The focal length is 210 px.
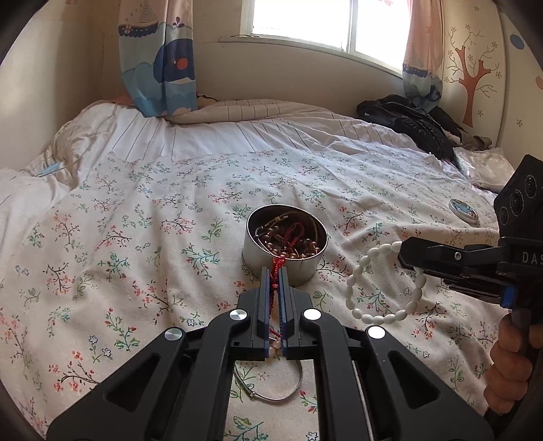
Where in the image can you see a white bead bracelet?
(384, 285)

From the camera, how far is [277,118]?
31.76 inches

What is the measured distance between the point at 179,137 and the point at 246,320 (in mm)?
722

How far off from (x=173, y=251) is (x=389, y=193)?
414 millimetres

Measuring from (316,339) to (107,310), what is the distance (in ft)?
0.717

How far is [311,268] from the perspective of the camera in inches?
9.01

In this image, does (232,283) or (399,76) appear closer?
(232,283)

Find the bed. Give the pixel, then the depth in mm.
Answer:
[143,210], 317 mm

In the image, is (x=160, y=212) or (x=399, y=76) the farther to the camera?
(x=399, y=76)

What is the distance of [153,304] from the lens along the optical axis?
192 mm

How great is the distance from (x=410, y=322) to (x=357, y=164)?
0.445m

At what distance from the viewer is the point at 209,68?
0.806 m

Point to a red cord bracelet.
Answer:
(275, 271)

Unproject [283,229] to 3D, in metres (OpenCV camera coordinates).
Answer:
(0.019, 0.011, 0.279)

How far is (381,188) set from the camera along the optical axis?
406 mm

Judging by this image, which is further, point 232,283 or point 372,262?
point 372,262

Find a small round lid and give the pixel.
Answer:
(463,212)

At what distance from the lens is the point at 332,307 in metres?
0.207

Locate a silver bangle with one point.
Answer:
[272, 394]

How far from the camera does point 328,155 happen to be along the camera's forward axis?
581mm

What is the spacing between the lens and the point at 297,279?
0.753 ft

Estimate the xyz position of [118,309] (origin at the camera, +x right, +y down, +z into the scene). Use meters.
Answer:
(-0.166, 0.097, 0.170)
